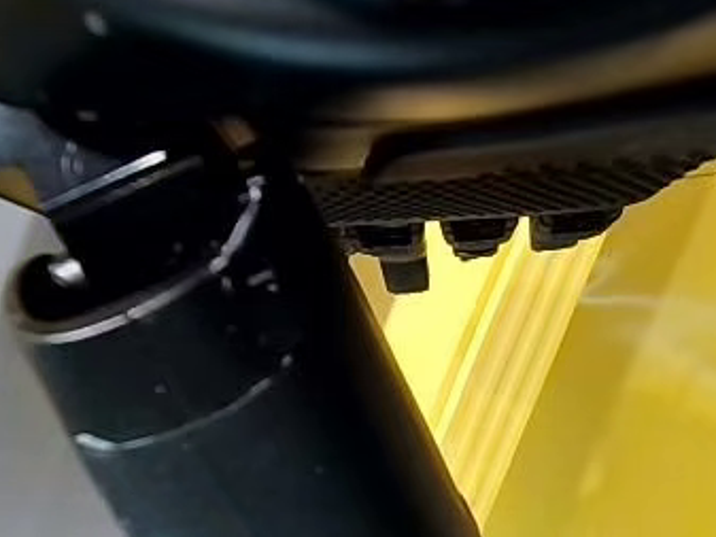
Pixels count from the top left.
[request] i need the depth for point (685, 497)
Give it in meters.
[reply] Around 0.497 m.
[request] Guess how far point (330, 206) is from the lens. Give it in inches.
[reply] It's 3.1 in away.
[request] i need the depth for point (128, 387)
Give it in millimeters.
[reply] Maybe 56 mm.
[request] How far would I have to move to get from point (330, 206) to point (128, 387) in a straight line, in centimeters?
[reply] Approximately 3.3 cm.
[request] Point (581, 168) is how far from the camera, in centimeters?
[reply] The depth is 7.0 cm.
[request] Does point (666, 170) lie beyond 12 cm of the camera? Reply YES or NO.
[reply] NO.
